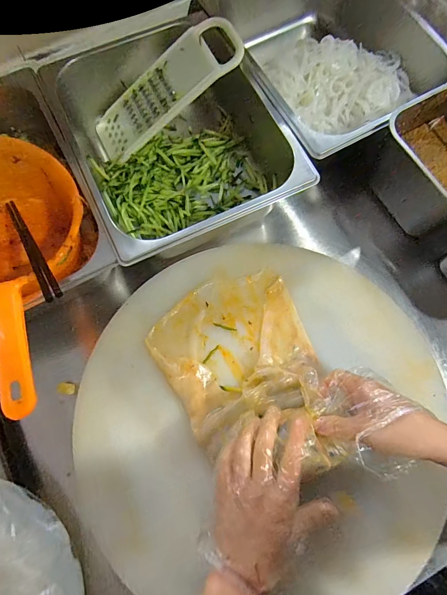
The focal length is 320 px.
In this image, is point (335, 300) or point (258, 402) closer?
point (258, 402)

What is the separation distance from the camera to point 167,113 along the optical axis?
0.463 m

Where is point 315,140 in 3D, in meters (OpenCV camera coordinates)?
(0.115, -0.198, 0.408)

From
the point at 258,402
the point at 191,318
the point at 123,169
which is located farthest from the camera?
the point at 123,169

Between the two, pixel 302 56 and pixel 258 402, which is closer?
pixel 258 402

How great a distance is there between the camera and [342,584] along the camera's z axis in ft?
1.215

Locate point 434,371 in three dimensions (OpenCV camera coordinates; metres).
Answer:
(0.272, 0.096, 0.416)

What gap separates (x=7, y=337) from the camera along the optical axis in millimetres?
320

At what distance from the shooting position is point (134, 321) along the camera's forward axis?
1.462ft

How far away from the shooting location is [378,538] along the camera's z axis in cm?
38.3

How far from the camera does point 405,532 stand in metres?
0.378

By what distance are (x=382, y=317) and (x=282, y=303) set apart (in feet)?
0.446

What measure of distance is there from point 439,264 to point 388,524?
0.341 meters

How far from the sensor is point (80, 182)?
39.4 cm

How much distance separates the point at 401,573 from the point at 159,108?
0.662 meters

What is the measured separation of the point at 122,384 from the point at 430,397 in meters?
0.395

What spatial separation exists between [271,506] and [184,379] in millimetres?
172

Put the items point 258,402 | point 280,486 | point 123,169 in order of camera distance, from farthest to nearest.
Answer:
point 123,169
point 258,402
point 280,486

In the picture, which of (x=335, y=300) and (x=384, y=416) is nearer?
(x=384, y=416)

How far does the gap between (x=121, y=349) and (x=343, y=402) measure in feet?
0.930

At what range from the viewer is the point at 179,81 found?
1.494 ft

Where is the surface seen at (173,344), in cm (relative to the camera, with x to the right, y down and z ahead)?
(-6.6, 6.2, 42.7)

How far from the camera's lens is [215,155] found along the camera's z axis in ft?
1.647
